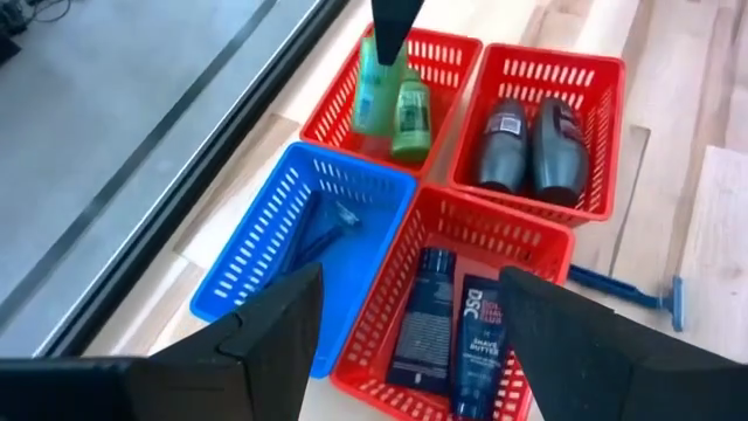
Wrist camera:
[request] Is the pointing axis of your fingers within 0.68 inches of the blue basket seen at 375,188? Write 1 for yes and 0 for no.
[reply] 0
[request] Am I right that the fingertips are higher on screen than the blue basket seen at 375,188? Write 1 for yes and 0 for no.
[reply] 0
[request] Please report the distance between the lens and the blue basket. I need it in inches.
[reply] 12.2
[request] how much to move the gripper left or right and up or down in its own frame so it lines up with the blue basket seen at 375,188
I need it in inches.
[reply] left by 0.5, then down by 1.2
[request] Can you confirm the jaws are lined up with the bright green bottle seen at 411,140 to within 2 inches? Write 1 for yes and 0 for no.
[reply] 1
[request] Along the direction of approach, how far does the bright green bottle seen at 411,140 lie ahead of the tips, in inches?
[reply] 9.3
